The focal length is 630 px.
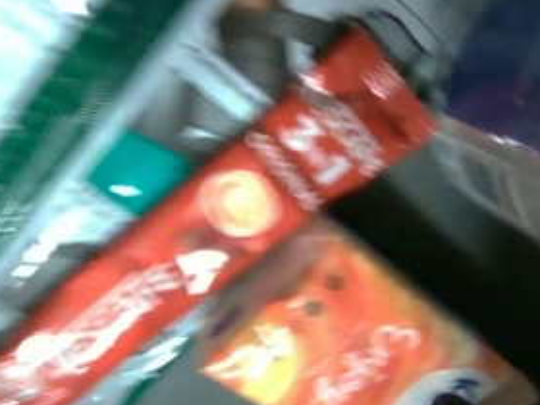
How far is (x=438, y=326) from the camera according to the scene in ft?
0.552

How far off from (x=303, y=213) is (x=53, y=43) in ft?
0.251

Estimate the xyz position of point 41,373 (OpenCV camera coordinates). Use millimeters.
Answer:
(-66, 49, 173)

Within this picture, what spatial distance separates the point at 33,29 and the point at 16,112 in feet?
0.071

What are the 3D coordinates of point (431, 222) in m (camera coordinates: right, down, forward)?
(0.044, 0.006, 0.183)

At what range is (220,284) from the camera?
0.169 m

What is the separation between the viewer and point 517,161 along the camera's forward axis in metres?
0.138

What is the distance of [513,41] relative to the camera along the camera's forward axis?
14.3 centimetres

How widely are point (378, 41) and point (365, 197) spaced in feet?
0.137

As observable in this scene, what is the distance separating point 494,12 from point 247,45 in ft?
0.189

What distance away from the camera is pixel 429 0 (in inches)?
6.29

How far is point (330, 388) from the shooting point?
0.169 meters

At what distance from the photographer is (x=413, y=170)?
0.579 ft

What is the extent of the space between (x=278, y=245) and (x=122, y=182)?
0.146 feet

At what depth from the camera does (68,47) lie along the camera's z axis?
0.496ft

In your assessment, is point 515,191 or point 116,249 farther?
point 116,249

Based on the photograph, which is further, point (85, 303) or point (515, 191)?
point (85, 303)

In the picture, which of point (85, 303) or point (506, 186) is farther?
point (85, 303)

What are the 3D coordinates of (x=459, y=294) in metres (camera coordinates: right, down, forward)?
(0.054, 0.027, 0.192)

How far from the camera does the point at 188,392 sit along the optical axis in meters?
0.199

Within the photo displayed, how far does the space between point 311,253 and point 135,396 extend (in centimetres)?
7.9
